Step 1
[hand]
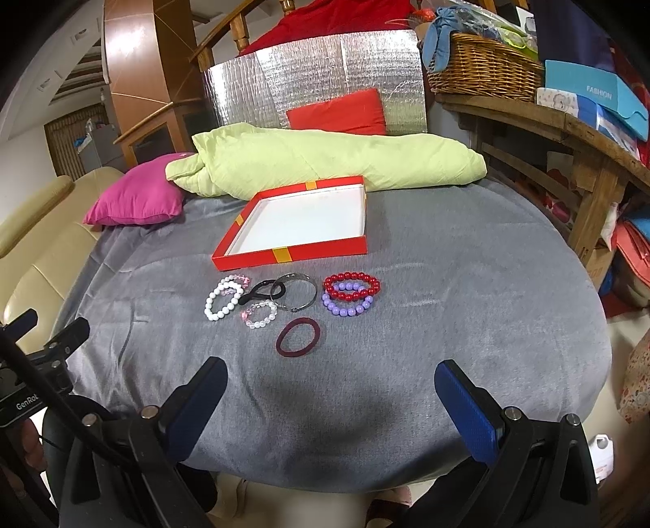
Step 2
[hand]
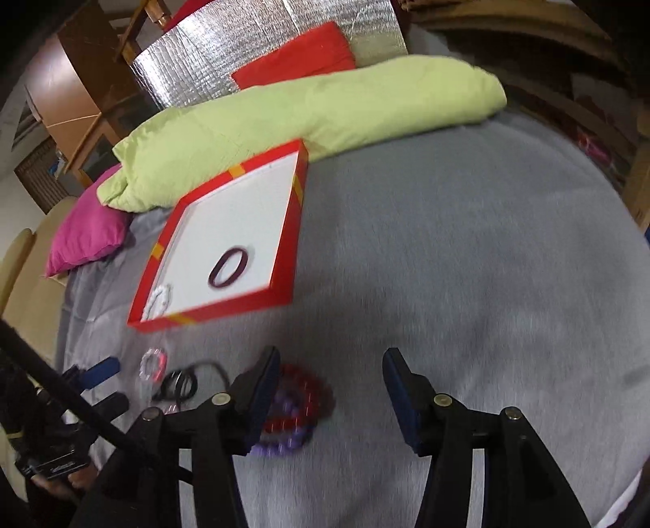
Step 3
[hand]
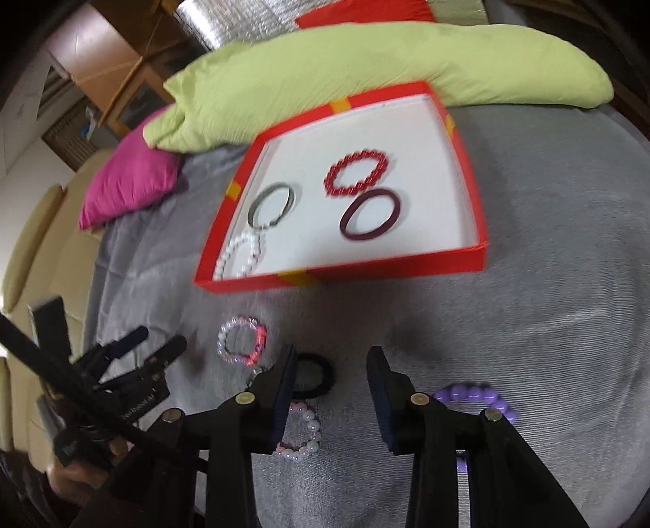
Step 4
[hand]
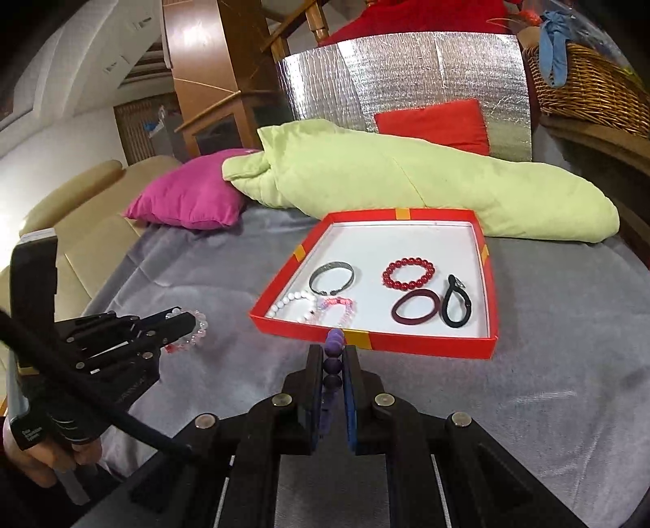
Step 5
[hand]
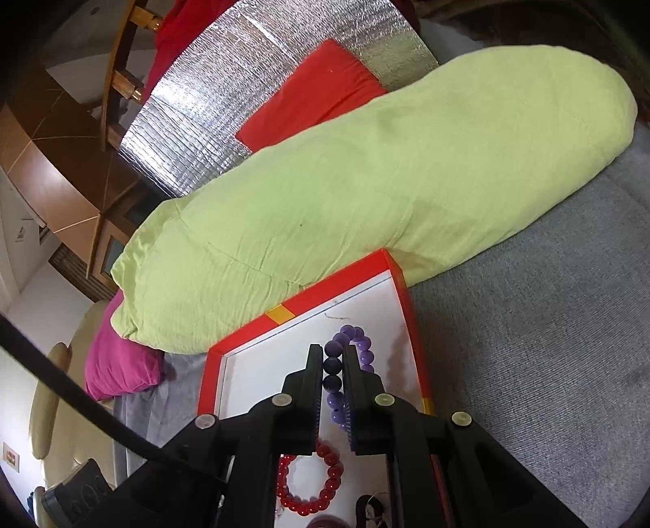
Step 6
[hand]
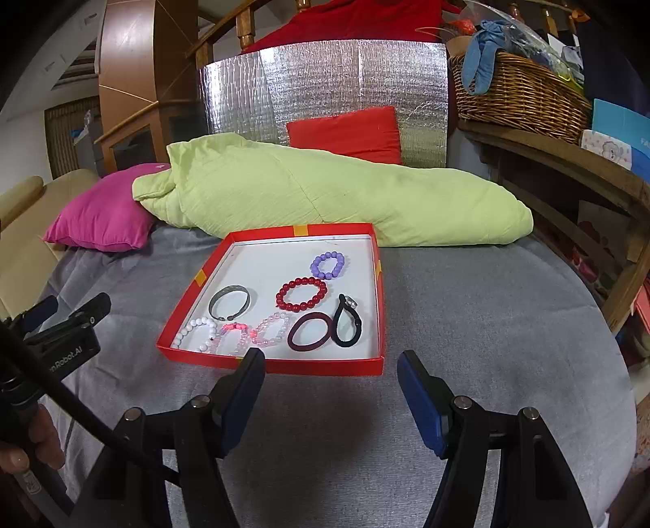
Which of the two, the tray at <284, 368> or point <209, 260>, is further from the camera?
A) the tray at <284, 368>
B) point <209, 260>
B
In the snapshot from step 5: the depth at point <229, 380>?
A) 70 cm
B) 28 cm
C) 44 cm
B
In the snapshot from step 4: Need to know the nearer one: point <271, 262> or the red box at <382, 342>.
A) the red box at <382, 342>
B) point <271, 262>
A
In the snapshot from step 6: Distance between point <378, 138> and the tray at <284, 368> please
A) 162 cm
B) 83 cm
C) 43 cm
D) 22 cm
B
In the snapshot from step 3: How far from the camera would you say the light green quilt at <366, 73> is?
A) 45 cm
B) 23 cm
B
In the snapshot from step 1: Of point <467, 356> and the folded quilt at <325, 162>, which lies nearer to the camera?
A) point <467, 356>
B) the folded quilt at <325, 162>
A
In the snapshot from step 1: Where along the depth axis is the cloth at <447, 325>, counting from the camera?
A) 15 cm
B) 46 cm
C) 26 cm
C
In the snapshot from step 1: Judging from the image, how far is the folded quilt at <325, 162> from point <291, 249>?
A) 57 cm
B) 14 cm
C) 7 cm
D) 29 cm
D
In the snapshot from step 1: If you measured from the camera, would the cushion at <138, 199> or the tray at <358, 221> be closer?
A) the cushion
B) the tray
B
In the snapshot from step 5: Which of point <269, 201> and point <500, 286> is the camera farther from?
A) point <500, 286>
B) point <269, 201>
B
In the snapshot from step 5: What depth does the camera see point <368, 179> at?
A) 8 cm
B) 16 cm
B
